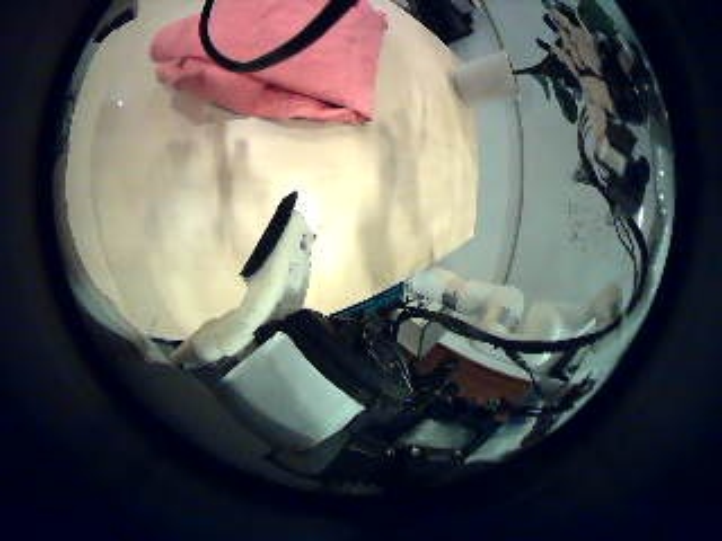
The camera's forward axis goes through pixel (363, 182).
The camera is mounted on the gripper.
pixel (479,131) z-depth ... 97.3 centimeters
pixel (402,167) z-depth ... 35.6 centimeters
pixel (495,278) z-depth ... 87.7 centimeters
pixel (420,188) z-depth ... 39.5 centimeters
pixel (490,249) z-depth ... 92.5 centimeters
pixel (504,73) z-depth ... 37.0 centimeters
